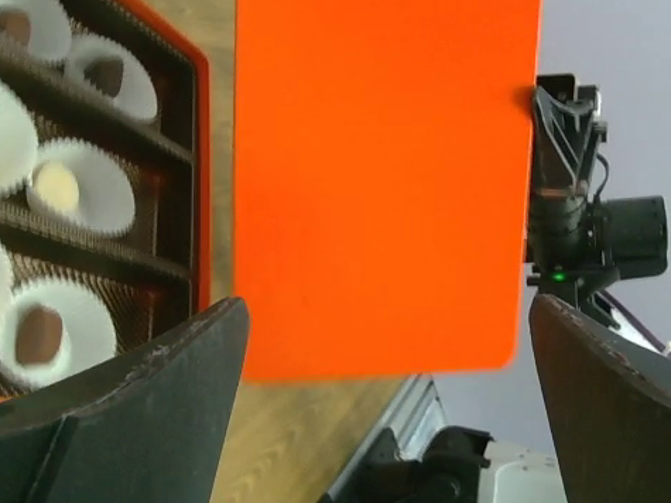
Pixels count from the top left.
Question: I'd like to know the distance between the orange box at pixel (151,273) and the small dark brown chocolate at pixel (38,338).
(1) 87 millimeters
(2) 47 millimeters
Answer: 1

Question: Say which is nearer to the lens: the small dark brown chocolate at pixel (38,338) or the orange box at pixel (151,273).
(1) the small dark brown chocolate
(2) the orange box
Answer: 1

